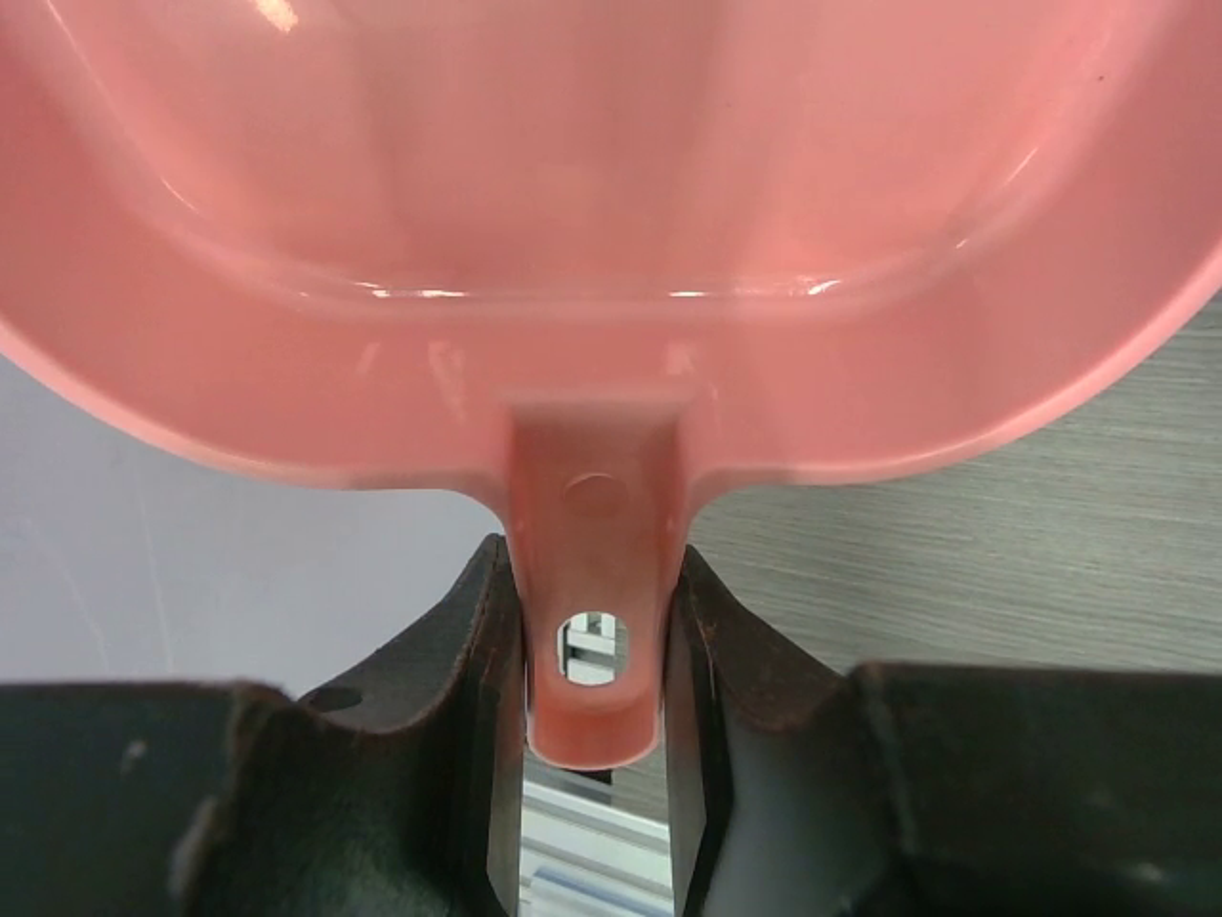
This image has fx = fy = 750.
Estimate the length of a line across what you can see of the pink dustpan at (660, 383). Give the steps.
Real size ≈ 12.5 cm
Opposite edges: (46, 383), (1108, 383)
Apparent size = 1108 − 46 = 1062 px
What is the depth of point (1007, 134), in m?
0.09
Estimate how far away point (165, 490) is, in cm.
22.0
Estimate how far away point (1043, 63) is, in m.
0.09
